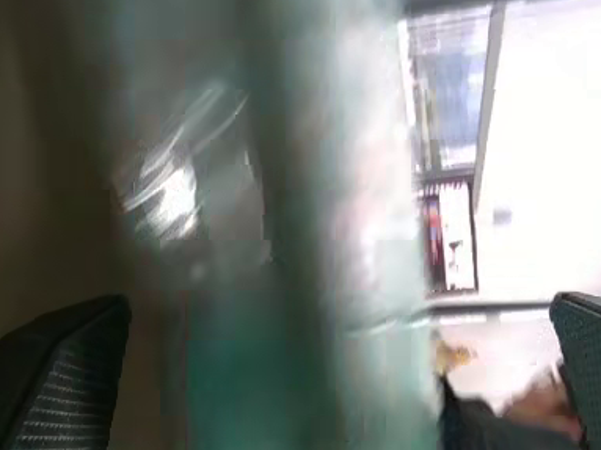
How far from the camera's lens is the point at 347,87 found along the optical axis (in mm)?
74

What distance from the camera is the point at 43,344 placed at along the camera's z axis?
67 mm

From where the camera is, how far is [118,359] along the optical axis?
0.300ft

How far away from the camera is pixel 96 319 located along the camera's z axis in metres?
0.076

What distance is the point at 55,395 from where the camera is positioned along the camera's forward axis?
74 millimetres

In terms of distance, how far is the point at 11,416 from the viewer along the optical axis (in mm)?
66

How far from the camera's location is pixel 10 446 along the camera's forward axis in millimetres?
65
